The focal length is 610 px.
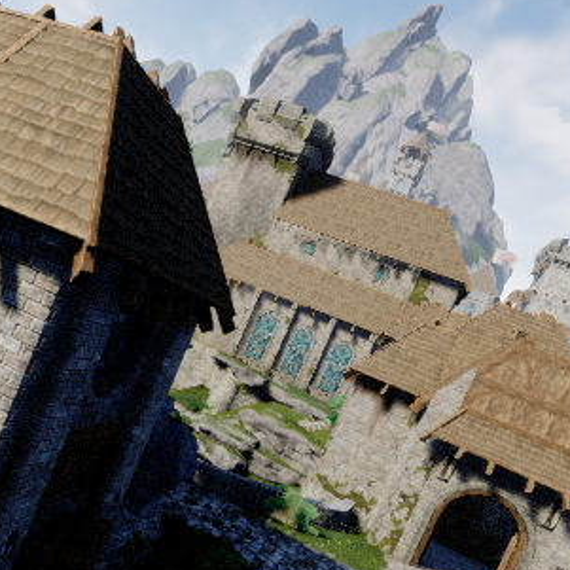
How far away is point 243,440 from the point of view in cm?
3103

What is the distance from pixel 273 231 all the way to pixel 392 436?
27.0m

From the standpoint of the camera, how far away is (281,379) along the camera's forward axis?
151 feet

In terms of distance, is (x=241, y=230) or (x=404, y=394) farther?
(x=241, y=230)

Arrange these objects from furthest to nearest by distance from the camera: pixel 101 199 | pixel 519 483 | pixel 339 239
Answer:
pixel 339 239 → pixel 519 483 → pixel 101 199

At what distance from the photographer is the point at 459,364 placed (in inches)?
1074

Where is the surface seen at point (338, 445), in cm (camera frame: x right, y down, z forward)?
(218, 711, 2705)

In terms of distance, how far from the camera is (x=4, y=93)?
28.3 feet

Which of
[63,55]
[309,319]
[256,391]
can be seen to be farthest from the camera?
[309,319]

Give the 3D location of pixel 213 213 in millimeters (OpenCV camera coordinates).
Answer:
(-6359, -6053, 52057)

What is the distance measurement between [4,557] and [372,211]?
4595cm

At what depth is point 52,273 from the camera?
7.52 metres

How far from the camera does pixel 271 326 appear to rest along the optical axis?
4672 cm

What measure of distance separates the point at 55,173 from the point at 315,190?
45959 millimetres

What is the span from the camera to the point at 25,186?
7419 mm

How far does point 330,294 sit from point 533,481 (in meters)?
25.9

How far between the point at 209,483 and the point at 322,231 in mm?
31313

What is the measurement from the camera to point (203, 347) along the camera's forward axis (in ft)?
154

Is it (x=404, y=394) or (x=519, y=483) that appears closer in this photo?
(x=519, y=483)

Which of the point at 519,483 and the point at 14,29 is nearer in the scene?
the point at 14,29

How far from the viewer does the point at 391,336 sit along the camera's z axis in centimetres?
4177

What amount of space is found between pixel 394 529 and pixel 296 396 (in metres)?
18.0

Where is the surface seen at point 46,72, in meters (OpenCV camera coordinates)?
(-3.65, -3.24, 9.01)
